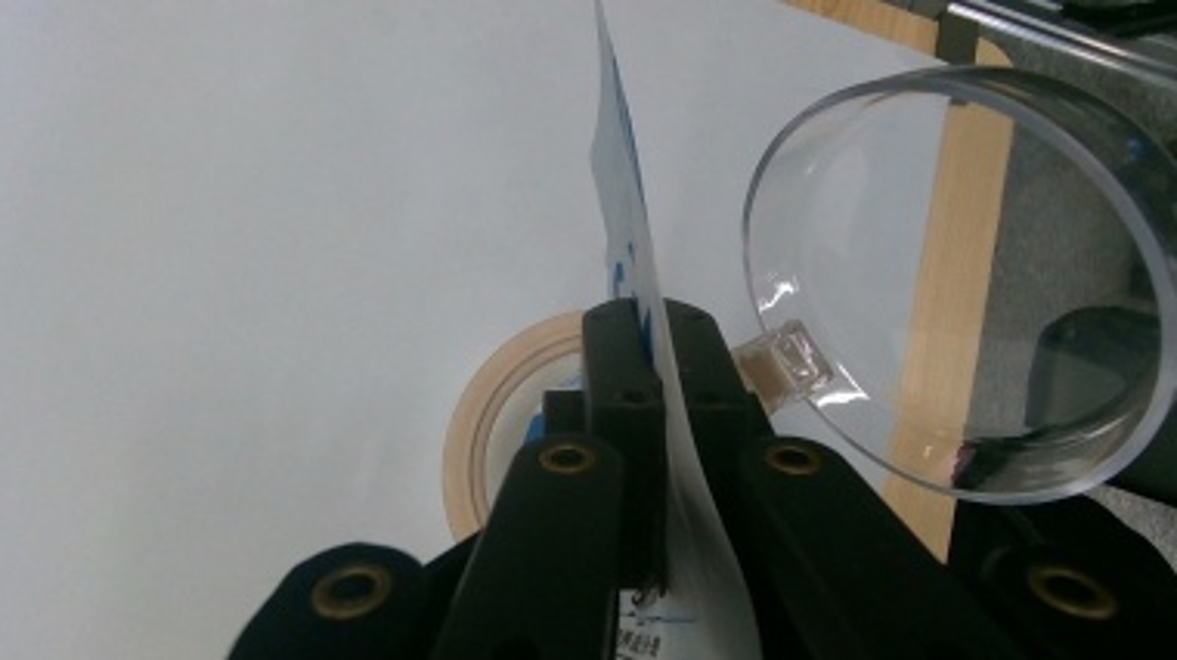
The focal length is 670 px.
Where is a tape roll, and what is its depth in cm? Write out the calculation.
Location: (531, 367)
Edge pixels: (446, 501), (566, 313)
Apparent size = √((566 − 446)² + (501 − 313)²) = 223 px
Actual size ≈ 5.3 cm
Depth = focal length × actual size / apparent size = 670 × 5.3 / 223 = 15.9 cm
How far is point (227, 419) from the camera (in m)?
0.238
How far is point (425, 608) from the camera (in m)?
0.061
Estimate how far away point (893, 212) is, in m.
0.296
